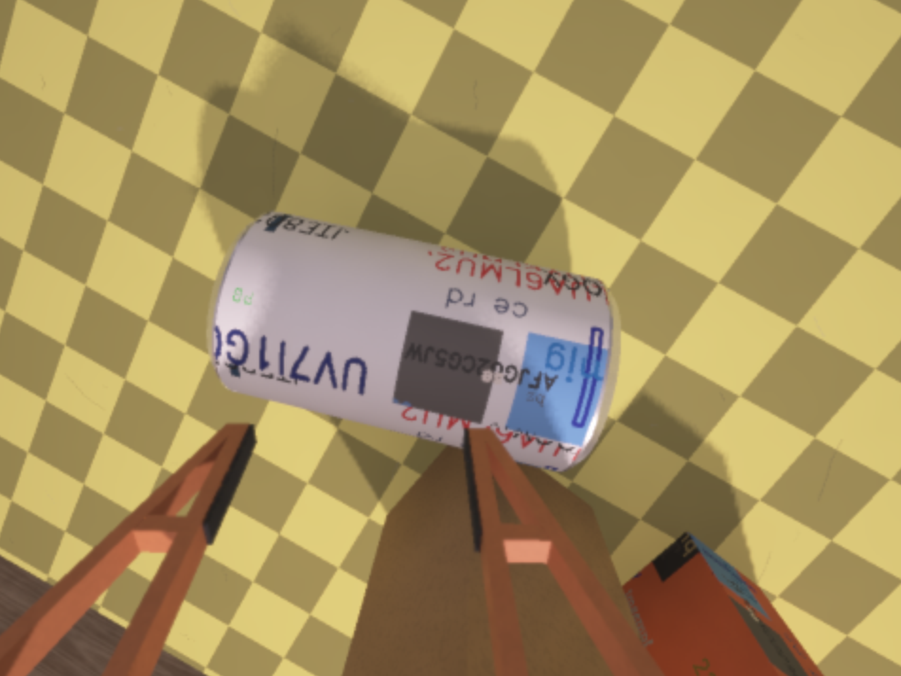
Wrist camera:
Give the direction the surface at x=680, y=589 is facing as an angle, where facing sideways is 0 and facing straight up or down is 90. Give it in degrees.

0

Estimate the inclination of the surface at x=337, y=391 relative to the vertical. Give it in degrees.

67

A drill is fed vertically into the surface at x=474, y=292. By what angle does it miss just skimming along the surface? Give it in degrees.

42

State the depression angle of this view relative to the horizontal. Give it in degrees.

73

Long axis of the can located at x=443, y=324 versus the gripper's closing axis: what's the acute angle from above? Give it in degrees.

10

